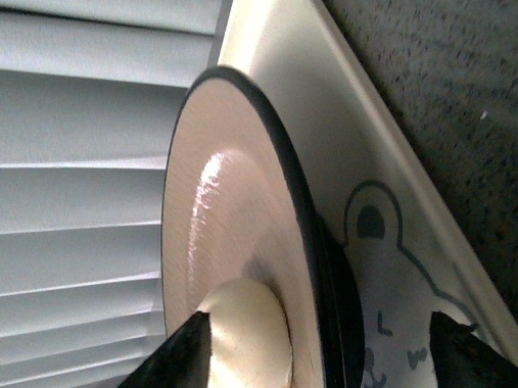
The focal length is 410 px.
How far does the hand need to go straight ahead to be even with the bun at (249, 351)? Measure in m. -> 0.033
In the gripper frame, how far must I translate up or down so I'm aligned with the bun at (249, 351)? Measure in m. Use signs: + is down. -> 0.044
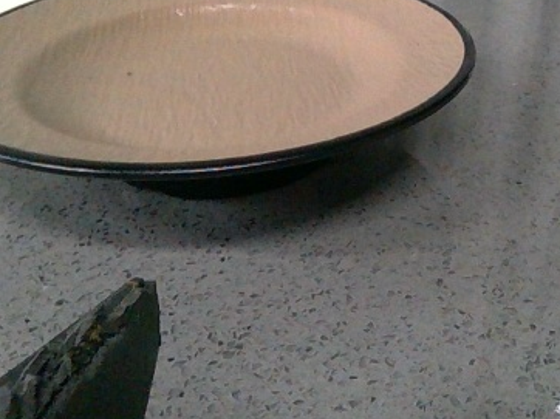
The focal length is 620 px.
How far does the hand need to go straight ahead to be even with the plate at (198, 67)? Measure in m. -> 0.220
